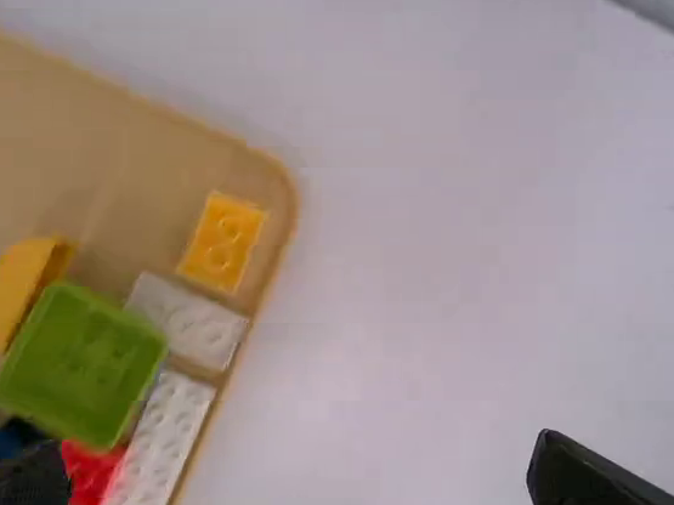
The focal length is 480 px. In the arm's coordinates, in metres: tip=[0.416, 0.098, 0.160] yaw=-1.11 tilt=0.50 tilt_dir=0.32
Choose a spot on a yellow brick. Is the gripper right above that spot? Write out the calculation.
Yellow brick: at (221, 242)
Where the gripper would land: (272, 359)
Offset right in the image ~ -0.027 m
Offset up in the image ~ 0.066 m
Image right, in the arm's axes = (cos(yaw), sin(yaw)) = (cos(-1.11), sin(-1.11)) = (0.445, -0.896)
Image up, in the arm's axes = (-sin(yaw), cos(yaw)) = (0.896, 0.445)
Move = offset right * image right + offset up * image up = -0.027 * (0.445, -0.896) + 0.066 * (0.896, 0.445) = (0.047, 0.054) m
Goal = tip + move = (0.416, 0.098) + (0.047, 0.054) = (0.463, 0.152) m
Distance to move = sqrt(0.047**2 + 0.054**2) = 0.072 m
Lined up (within 0.02 m)? 0.072 >= 0.02, so no
